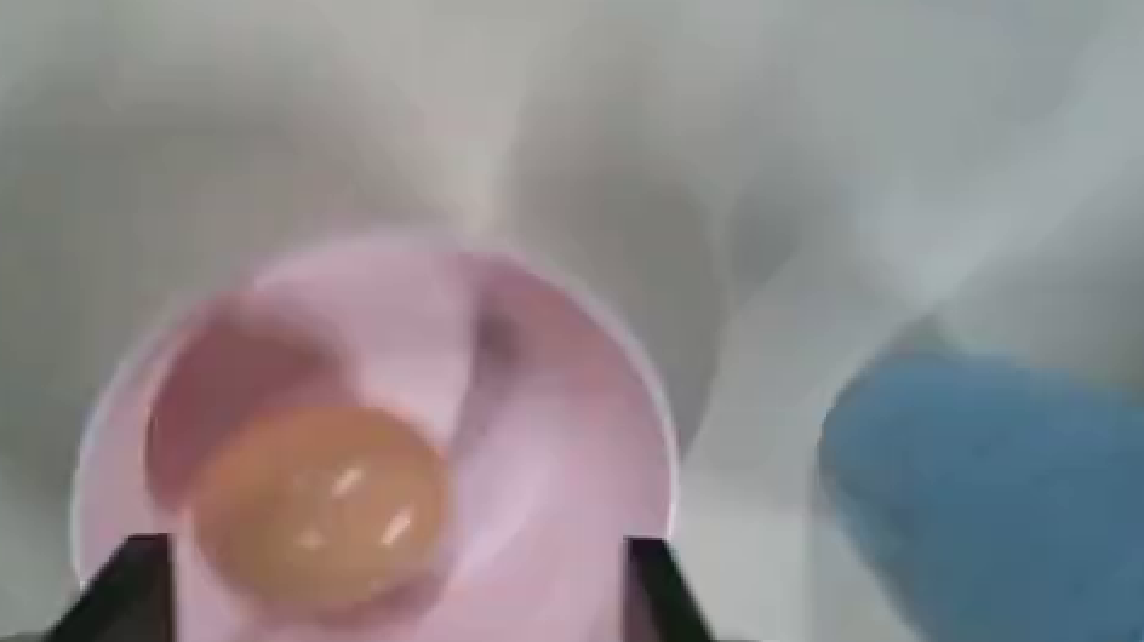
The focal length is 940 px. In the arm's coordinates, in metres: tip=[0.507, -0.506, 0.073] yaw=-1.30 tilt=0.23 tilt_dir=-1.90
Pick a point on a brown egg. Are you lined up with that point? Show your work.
Brown egg: pixel (321, 507)
Spot straight below the gripper: (371, 426)
Error right in the picture ≈ -0.012 m
Error up in the picture ≈ -0.013 m
Picture right, in the arm's axes = (cos(yaw), sin(yaw)) = (cos(-1.30), sin(-1.30)) = (0.267, -0.964)
Picture up, in the arm's axes = (-sin(yaw), cos(yaw)) = (0.964, 0.267)
Move = error right * picture right + error up * picture up = -0.012 * (0.267, -0.964) + (-0.013) * (0.964, 0.267) = (-0.016, 0.008) m
Target = tip + move = (0.507, -0.506) + (-0.016, 0.008) = (0.491, -0.498) m
Distance to move = sqrt((-0.016)^2 + 0.008^2) = 0.018 m
Lined up (within 0.02 m)? 0.018 < 0.02, so yes
